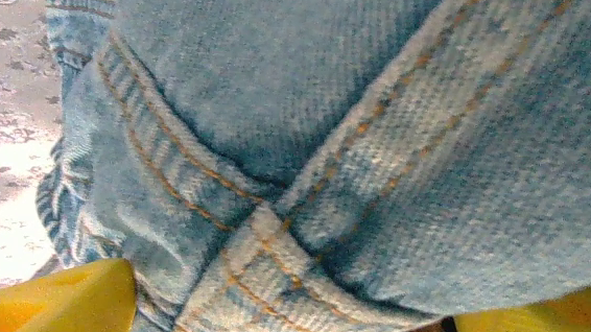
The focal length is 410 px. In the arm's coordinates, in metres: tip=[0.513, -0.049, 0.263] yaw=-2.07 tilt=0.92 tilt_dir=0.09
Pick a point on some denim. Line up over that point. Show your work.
Denim: at (317, 68)
Spot straight below the gripper: (290, 275)
Error right in the picture ≈ 0.026 m
Error up in the picture ≈ 0.036 m
Picture right, in the arm's axes = (cos(yaw), sin(yaw)) = (cos(-2.07), sin(-2.07)) = (-0.479, -0.878)
Picture up, in the arm's axes = (-sin(yaw), cos(yaw)) = (0.878, -0.479)
Move = error right * picture right + error up * picture up = 0.026 * (-0.479, -0.878) + 0.036 * (0.878, -0.479) = (0.019, -0.040) m
Target = tip + move = (0.513, -0.049) + (0.019, -0.040) = (0.532, -0.089) m
Distance to move = sqrt(0.019^2 + (-0.040)^2) = 0.044 m
Lined up already (within 0.02 m)? 0.044 >= 0.02, so no
